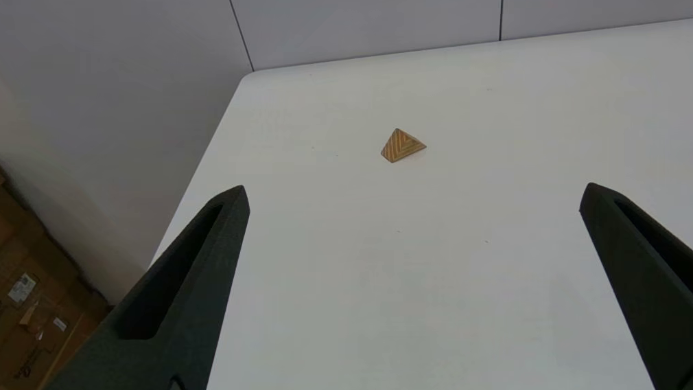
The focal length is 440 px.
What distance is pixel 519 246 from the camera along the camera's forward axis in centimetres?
36.6

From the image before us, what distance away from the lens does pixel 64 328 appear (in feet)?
3.683

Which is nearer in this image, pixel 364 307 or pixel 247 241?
pixel 364 307

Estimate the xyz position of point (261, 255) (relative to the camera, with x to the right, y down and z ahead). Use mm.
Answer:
(-78, 56, 414)

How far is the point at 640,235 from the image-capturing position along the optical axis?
94 mm

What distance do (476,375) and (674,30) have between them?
64.1 cm

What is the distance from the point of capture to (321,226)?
43.0 cm

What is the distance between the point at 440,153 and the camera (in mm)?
486

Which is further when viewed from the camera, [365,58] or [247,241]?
[365,58]

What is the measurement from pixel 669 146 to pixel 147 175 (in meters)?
0.860

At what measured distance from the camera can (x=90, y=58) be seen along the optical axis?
0.748 meters

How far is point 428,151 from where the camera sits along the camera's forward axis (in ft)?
1.623

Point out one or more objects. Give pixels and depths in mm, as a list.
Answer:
- small triangular block (403,146): 496 mm

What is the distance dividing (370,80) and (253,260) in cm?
35.0

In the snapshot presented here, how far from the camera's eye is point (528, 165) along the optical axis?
44.6 centimetres

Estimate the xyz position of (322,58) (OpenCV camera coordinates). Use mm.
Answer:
(-37, -217, 724)

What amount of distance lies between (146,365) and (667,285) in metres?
0.094

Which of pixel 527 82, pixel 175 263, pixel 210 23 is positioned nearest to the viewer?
pixel 175 263
